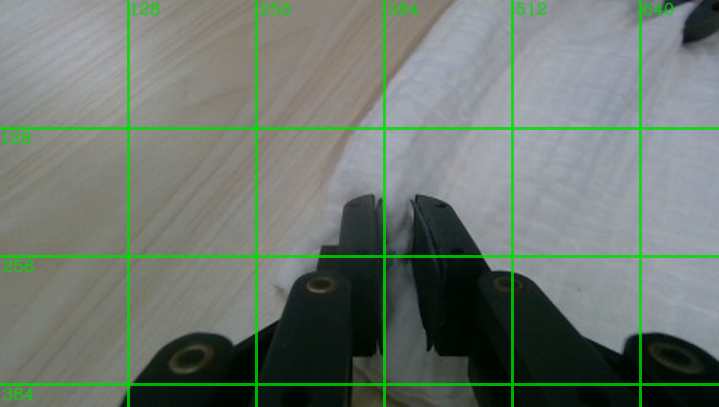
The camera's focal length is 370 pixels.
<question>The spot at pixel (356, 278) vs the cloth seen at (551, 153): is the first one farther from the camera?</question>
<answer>no</answer>
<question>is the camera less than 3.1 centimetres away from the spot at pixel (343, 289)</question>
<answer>no</answer>
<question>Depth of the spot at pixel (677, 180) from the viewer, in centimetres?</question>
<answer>The depth is 12.3 centimetres.</answer>
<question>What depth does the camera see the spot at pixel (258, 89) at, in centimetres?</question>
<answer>I'd say 14.2 centimetres.</answer>
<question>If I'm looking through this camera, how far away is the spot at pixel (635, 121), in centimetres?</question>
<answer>The camera is 14.1 centimetres from the spot at pixel (635, 121).</answer>
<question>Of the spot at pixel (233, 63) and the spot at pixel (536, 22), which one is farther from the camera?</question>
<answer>That's the spot at pixel (536, 22).</answer>
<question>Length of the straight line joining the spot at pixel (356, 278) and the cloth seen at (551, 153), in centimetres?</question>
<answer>Straight line: 8.7 centimetres.</answer>
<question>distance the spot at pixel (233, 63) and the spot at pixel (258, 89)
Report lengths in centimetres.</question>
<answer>Roughly 1.7 centimetres in a straight line.</answer>
